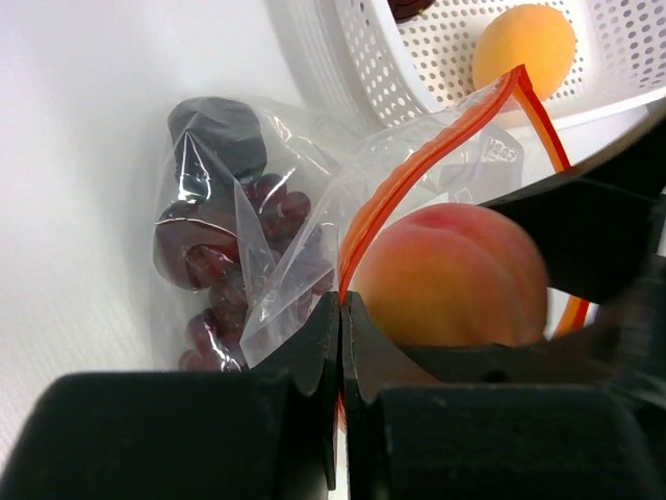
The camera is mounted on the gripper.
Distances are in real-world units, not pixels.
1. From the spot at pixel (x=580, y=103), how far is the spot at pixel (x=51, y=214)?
~19.3 inches
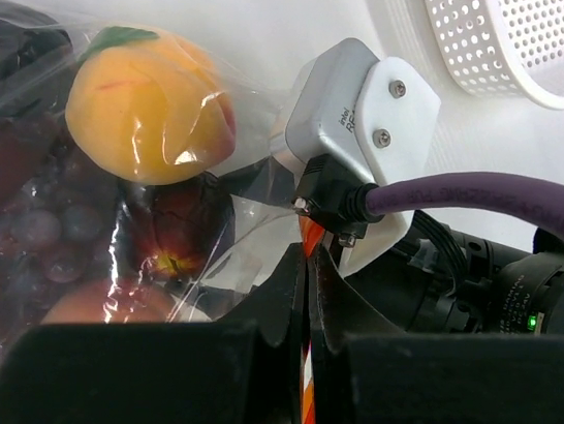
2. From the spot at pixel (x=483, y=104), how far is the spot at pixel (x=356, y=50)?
~11.9 inches
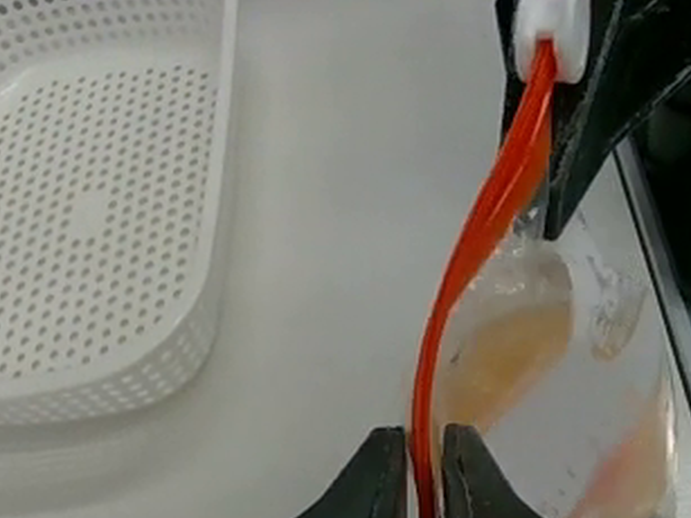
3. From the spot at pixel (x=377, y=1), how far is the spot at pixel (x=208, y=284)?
~12.4 inches
